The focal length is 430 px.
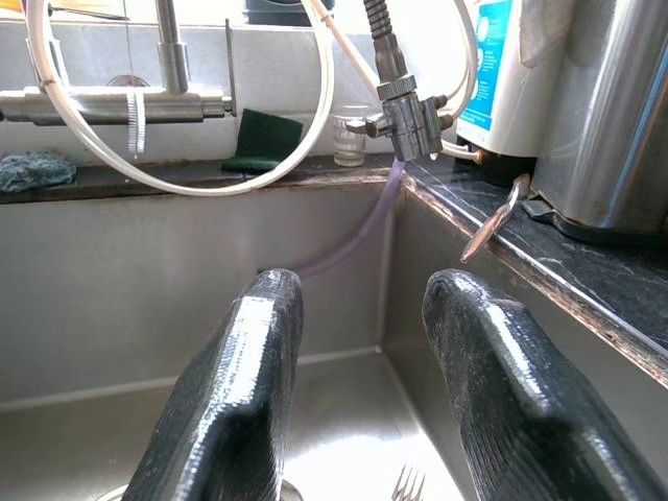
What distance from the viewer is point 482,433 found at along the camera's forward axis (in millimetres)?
70

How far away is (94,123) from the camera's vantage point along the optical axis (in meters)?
0.349

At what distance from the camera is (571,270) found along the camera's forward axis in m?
0.247

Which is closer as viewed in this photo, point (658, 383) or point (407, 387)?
point (658, 383)

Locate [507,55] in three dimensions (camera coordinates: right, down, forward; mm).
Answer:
(138, -155, 331)

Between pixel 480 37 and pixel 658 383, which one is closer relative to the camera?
pixel 658 383

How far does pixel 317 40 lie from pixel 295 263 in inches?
8.94

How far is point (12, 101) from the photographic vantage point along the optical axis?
0.327m

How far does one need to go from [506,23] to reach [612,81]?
0.121m

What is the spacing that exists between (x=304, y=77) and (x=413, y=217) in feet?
0.590

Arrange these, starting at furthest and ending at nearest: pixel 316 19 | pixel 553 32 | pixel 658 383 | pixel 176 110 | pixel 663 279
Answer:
pixel 316 19
pixel 176 110
pixel 553 32
pixel 663 279
pixel 658 383

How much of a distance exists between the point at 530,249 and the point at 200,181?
28.4cm

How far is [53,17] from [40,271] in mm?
225

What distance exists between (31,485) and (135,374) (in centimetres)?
12.2

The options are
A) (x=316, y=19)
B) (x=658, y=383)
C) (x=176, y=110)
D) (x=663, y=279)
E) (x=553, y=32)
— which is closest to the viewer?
(x=658, y=383)

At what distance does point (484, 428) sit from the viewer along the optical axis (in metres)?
0.069

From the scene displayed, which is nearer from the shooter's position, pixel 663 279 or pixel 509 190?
pixel 663 279

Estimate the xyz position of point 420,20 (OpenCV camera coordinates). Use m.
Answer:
(0.085, -0.235, 0.423)

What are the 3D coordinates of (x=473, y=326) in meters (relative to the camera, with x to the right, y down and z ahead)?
(0.025, 0.014, 0.076)

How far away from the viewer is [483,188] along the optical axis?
37.2 centimetres

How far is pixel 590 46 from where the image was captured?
0.274m

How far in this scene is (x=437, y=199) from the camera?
1.169 ft

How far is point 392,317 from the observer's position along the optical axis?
468mm
